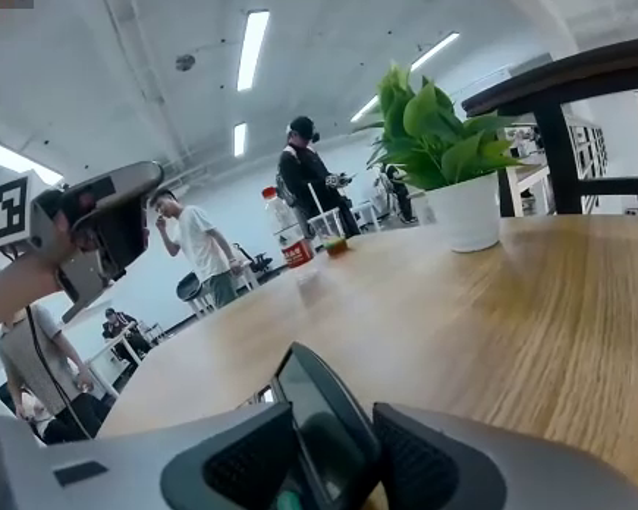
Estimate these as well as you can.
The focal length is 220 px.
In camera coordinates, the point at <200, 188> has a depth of 4970 millimetres.
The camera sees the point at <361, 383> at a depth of 146 millimetres.
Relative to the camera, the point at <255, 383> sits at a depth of 203 millimetres.
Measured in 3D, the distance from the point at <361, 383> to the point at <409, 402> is 43 millimetres.
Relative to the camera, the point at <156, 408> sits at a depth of 229 millimetres.
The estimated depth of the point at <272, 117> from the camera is 5127 millimetres.
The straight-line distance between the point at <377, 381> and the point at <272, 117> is 6187 millimetres.
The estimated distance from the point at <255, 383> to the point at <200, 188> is 5774 millimetres.
